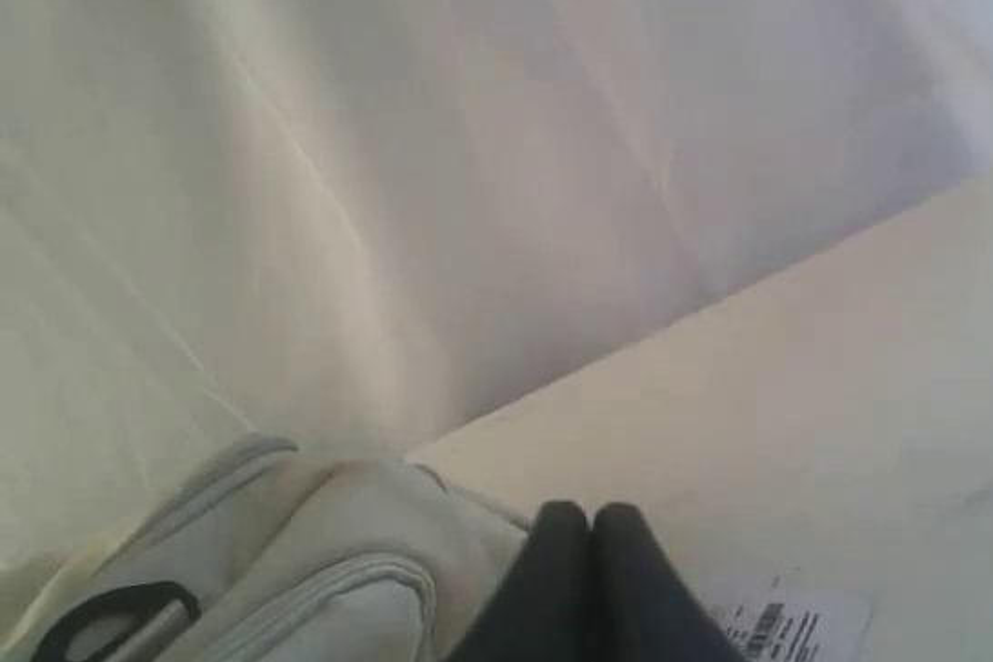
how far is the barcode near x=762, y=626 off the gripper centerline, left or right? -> 8.3 centimeters right
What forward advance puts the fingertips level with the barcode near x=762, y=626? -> Approximately 23.2 centimeters
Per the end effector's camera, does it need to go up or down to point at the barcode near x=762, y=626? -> Down
